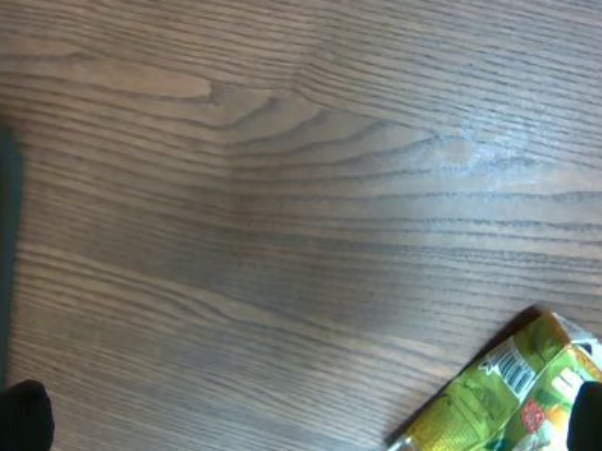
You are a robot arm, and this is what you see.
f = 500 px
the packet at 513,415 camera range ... 25 centimeters
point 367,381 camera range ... 30 centimeters
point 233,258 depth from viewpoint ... 30 centimeters
